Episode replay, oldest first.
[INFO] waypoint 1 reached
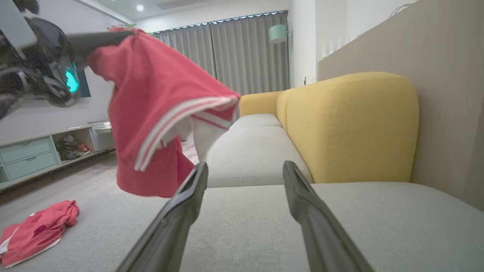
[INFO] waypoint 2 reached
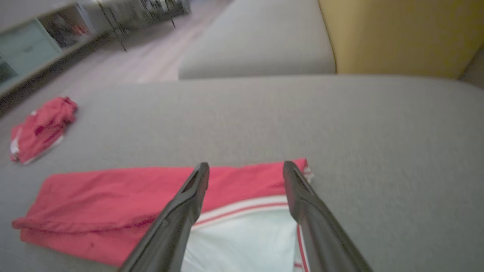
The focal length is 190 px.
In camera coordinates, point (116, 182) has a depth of 295 millimeters.
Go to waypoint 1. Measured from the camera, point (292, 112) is 1241 millimeters away.
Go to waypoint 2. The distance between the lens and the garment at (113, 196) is 280 millimeters.
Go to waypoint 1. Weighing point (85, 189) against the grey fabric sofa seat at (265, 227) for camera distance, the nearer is the grey fabric sofa seat at (265, 227).
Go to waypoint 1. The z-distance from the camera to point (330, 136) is 612 millimeters.
